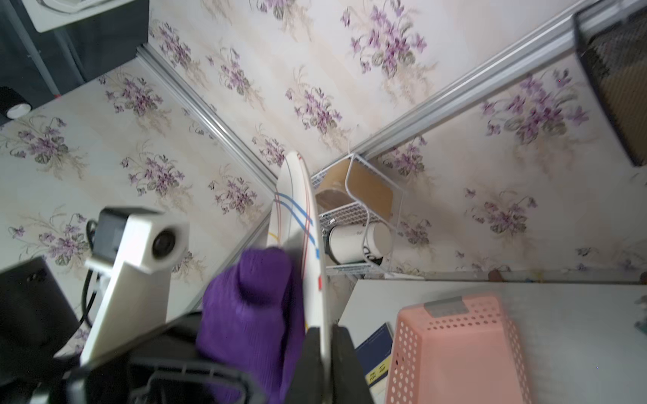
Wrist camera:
**Question:** Find out if the cloth at (247, 303) is farther than 6cm from the camera
a) No
b) Yes
**Answer:** b) Yes

**Question:** Find out if the spot at pixel (594, 203) is farther than 30cm from the camera
a) Yes
b) No
**Answer:** a) Yes

**Question:** Find out if the spot at pixel (507, 162) is farther than 20cm from the camera
a) No
b) Yes
**Answer:** b) Yes

**Question:** Find out if the spot at pixel (413, 352) is farther than 100cm from the camera
a) No
b) Yes
**Answer:** a) No

**Question:** Find out if the spot at pixel (196, 230) is farther than 100cm from the camera
a) Yes
b) No
**Answer:** b) No

**Question:** Find out if the spot at pixel (380, 213) is farther than 30cm from the camera
a) No
b) Yes
**Answer:** b) Yes

**Question:** What's the camera's distance to the spot at pixel (372, 121)?
a) 19.9cm
b) 32.1cm
c) 51.7cm
**Answer:** c) 51.7cm

**Question:** Depth estimate for the spot at pixel (454, 208), please.
a) 7.5cm
b) 28.3cm
c) 55.0cm
d) 14.6cm
**Answer:** c) 55.0cm

